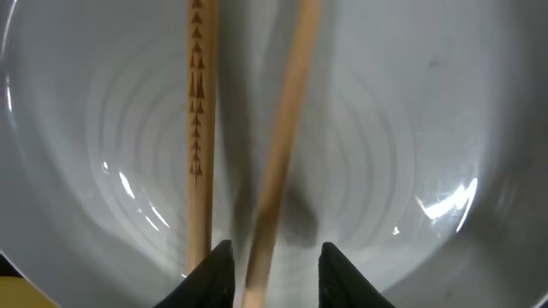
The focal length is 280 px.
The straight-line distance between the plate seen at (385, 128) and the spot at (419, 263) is 0.055 m.
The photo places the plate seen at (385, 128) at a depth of 0.084 m.
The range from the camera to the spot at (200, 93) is 0.075 m.
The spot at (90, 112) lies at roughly 0.097 m from the camera.
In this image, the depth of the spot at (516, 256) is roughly 0.081 m.
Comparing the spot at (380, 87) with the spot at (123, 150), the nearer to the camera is the spot at (380, 87).
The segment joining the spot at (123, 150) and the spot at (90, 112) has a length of 0.017 m.
